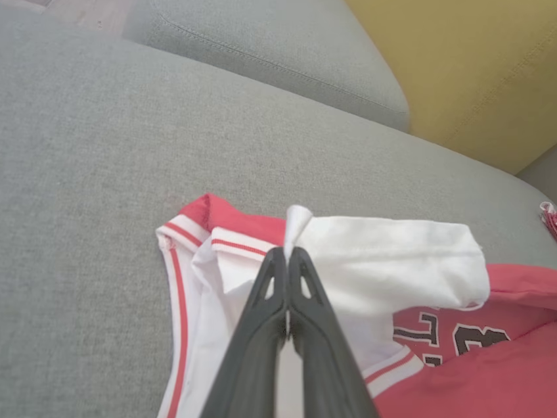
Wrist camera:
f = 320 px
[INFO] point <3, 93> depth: 22.4 cm
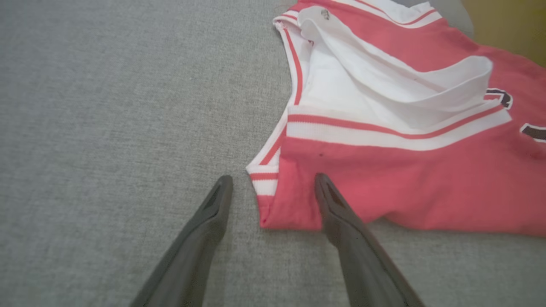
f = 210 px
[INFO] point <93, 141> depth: 9.8 cm
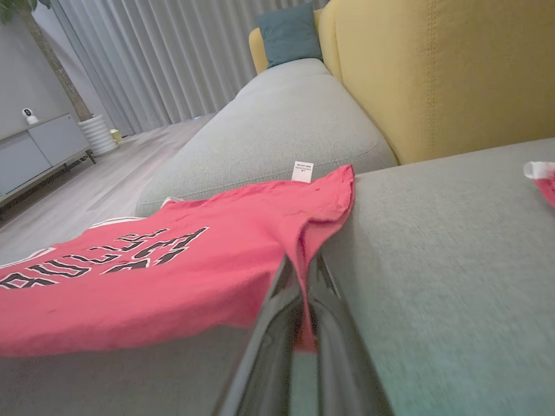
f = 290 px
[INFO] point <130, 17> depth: 322.3 cm
